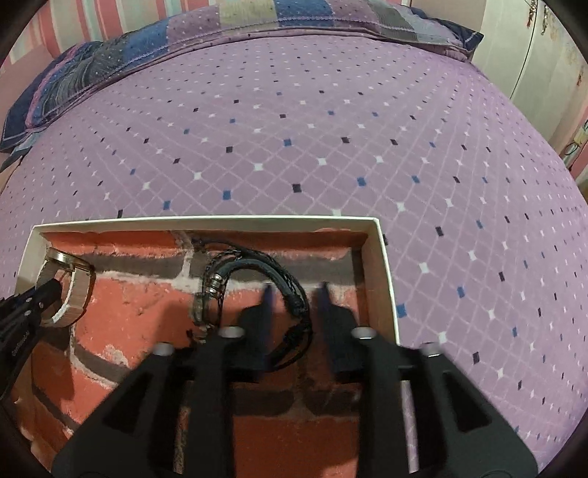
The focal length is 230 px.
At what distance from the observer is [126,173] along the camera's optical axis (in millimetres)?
183

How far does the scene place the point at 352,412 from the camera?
96 mm

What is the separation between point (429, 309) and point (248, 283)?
118 millimetres

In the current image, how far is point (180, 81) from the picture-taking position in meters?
0.303

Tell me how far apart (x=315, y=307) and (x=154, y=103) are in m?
0.367

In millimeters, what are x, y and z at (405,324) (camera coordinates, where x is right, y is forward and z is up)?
(69, 121, -56)

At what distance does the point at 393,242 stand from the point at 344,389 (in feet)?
0.332

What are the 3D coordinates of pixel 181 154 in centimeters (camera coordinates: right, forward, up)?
(-10.7, 19.0, 7.6)

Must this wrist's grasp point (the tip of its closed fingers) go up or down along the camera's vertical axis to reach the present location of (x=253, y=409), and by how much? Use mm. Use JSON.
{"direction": "down", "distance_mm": 61}

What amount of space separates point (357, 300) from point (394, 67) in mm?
457

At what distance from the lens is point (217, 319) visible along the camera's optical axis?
12.1 cm

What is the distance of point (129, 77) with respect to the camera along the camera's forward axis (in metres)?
0.407

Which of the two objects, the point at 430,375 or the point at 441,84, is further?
the point at 441,84

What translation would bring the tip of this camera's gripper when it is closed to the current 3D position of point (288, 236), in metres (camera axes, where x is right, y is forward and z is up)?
(-0.004, 0.002, 0.035)

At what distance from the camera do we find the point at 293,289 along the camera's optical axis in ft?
0.412

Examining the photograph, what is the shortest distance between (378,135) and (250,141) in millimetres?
127

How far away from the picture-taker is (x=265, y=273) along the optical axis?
0.133 m

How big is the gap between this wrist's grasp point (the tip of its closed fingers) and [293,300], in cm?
0.6

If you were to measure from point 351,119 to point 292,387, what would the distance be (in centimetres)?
24.3

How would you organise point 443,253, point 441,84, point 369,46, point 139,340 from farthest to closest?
point 369,46 > point 441,84 > point 443,253 > point 139,340

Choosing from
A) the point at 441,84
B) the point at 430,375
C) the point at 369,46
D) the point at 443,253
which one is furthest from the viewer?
the point at 369,46

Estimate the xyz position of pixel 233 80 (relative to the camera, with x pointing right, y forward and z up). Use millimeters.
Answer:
(-91, 281, 235)

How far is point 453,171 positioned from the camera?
0.182 meters

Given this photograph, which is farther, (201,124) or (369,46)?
(369,46)

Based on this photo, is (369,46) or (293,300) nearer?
(293,300)

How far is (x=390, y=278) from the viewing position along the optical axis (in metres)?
0.102

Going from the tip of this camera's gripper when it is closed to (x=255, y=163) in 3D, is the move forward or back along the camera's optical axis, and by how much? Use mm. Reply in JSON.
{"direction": "forward", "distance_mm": 52}
